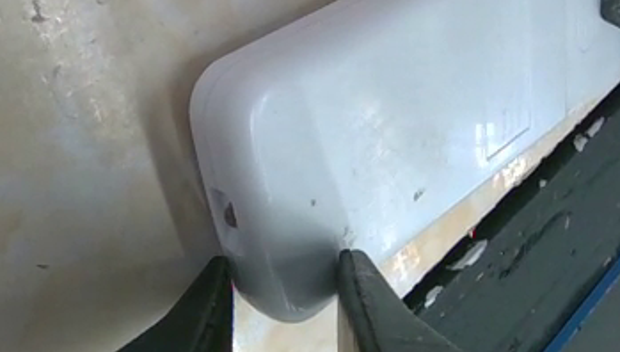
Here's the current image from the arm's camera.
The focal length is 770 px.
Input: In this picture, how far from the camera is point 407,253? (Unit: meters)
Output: I'd estimate 0.195 m.
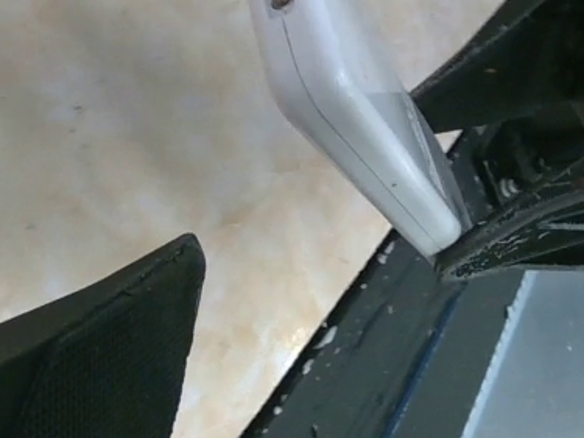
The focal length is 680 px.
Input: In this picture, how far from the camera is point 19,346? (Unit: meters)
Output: I'd estimate 0.091 m.
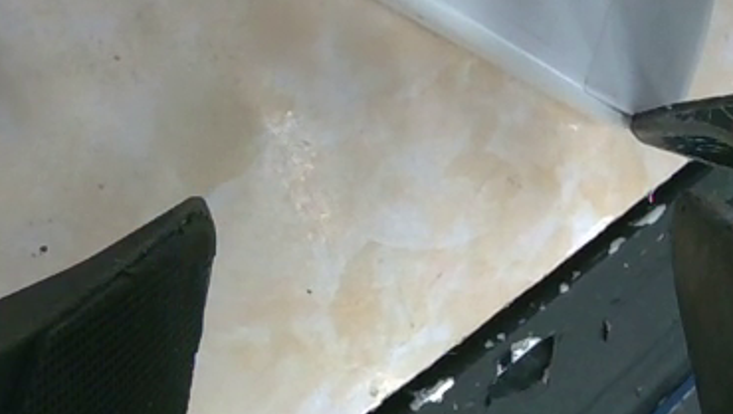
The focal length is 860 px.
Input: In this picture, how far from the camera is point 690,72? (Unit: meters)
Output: I'd estimate 0.235 m.
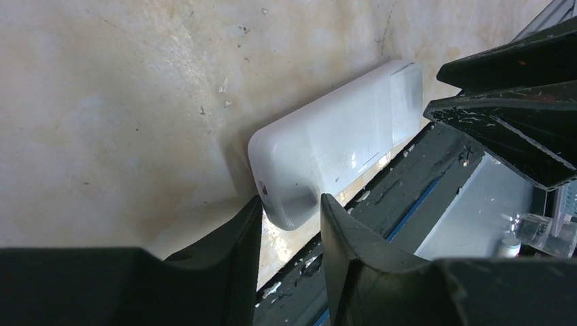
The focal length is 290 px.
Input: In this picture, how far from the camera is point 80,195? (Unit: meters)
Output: I'd estimate 0.101 m.
